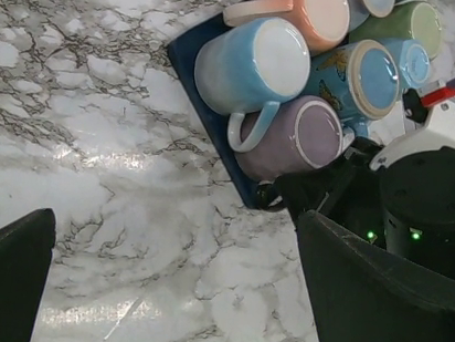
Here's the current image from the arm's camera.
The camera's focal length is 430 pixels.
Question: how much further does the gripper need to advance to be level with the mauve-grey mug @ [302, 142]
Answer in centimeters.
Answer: 20.7 centimeters.

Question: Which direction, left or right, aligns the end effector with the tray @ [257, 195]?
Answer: Right.

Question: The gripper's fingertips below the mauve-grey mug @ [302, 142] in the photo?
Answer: Yes.

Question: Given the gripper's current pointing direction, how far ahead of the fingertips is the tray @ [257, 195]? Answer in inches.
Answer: 8.2 inches.

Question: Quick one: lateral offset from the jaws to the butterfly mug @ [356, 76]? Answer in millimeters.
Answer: Right 170 millimeters.

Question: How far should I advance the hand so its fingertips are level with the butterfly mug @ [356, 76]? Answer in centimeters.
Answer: 26.2 centimeters.

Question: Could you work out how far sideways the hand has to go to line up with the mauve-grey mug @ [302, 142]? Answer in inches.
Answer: Right 4.5 inches.

